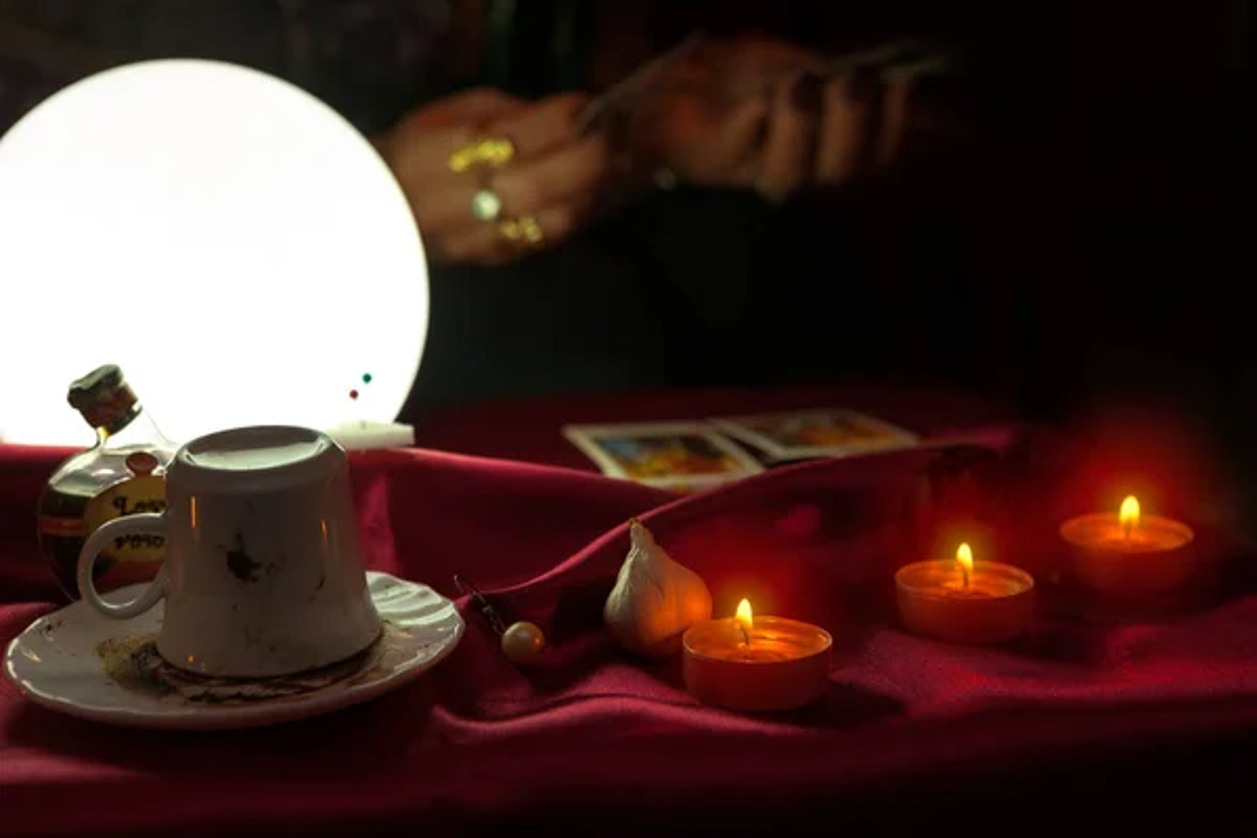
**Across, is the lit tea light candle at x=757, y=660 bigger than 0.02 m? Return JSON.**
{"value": true}

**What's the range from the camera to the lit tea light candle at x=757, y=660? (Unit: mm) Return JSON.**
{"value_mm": 568}

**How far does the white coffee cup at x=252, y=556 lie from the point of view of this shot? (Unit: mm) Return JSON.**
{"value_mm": 548}

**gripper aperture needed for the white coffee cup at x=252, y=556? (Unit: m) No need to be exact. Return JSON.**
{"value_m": 0.07}

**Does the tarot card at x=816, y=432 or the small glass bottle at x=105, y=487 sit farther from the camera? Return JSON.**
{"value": "tarot card"}

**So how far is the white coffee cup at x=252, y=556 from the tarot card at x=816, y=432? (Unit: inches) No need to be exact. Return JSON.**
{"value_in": 13}

